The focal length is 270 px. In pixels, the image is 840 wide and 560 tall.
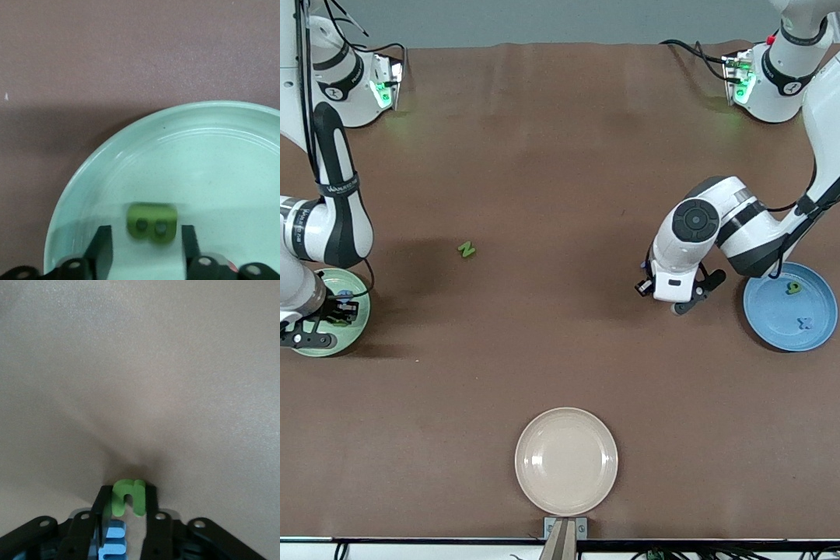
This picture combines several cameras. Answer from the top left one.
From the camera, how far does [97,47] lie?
166 millimetres

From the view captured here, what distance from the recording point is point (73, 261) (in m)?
0.119

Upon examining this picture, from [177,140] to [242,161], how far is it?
0.146 ft

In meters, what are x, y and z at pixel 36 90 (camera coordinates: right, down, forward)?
(-0.063, -0.030, 0.171)

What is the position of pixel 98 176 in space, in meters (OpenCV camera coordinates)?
(-0.024, 0.021, 0.162)

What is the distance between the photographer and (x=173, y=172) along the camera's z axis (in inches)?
6.74

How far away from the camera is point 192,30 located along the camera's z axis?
0.163 metres

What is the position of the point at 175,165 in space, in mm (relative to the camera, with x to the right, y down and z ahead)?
(22, 16, 170)

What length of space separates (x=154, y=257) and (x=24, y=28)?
164mm

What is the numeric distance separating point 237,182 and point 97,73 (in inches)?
4.40

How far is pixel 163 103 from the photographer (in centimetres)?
17.0

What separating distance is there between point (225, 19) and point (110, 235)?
0.475ft

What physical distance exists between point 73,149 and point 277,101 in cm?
13.3

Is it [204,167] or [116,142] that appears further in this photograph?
[204,167]

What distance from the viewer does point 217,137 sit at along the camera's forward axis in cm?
16.5

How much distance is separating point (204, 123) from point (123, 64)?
0.061m

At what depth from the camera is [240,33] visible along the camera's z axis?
162 millimetres

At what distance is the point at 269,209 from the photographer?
17.3 cm

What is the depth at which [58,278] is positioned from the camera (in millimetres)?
109

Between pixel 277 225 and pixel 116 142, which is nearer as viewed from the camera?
pixel 116 142
